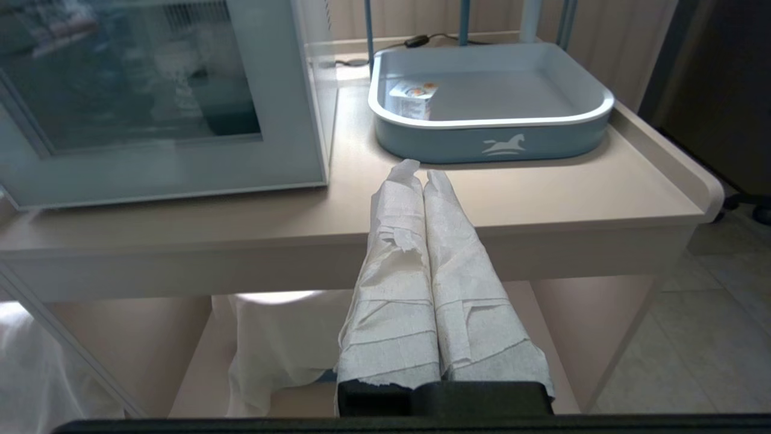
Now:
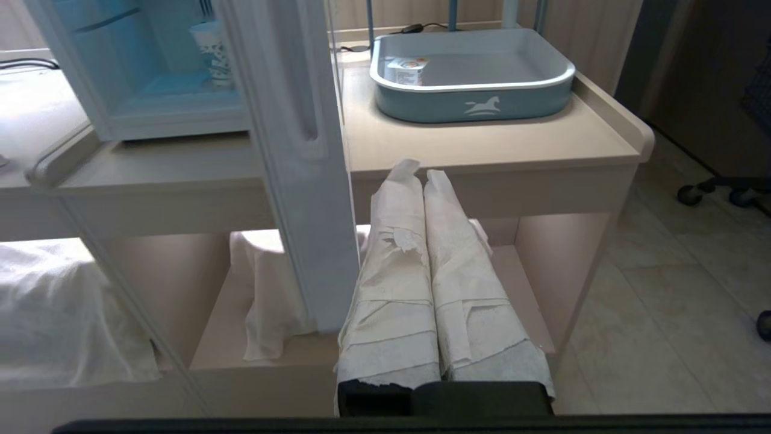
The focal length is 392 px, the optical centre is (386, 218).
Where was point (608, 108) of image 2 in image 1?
[657, 149]
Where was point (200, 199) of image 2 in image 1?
[159, 264]
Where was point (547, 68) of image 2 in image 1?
[578, 95]
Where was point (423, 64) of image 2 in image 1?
[431, 91]
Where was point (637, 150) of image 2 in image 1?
[701, 209]
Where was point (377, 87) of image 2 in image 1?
[377, 118]
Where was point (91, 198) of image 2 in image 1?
[25, 261]
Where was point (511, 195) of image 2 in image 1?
[540, 258]
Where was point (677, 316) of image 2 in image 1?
[703, 349]
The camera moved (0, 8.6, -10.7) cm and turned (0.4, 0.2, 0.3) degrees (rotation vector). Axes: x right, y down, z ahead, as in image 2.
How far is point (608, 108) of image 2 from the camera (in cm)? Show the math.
Match in image 1: (657, 149)
Lens distortion: small
Without the rotation = (657, 149) rotated by (-0.4, -0.2, -0.3) degrees = (654, 151)
Parallax in x = 654 - 608 = 46 px
Pixels from centre = 654 - 386 = 268 px
Depth = (focal length * move right - pixels from centre * move ahead) / parallax = (392 * 0 - 268 * (-10.7)) / 46 = (0 - (-2867.6)) / 46 = 2867.6 / 46 = 62.3 cm
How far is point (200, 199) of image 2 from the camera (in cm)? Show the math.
Match in image 1: (159, 264)
Lens distortion: small
Without the rotation = (159, 264) rotated by (-0.4, -0.2, -0.3) degrees = (157, 268)
Parallax in y = 268 - 199 = 69 px
Pixels from centre = 268 - 218 = 50 px
Depth = (focal length * move down - pixels from centre * move ahead) / parallax = (392 * 8.6 - 50 * (-10.7)) / 69 = (3371.2 - (-535)) / 69 = 3906.2 / 69 = 56.6 cm
